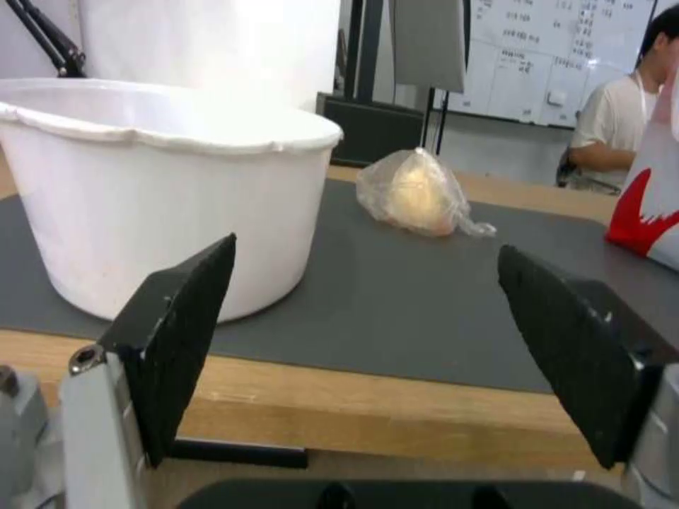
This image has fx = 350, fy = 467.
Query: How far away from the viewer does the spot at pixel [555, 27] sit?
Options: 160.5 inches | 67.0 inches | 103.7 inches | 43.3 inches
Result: 103.7 inches
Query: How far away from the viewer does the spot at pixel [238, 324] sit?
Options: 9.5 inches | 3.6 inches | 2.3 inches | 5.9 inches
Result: 9.5 inches
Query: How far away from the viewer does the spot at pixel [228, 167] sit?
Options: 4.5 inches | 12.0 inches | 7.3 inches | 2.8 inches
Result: 7.3 inches
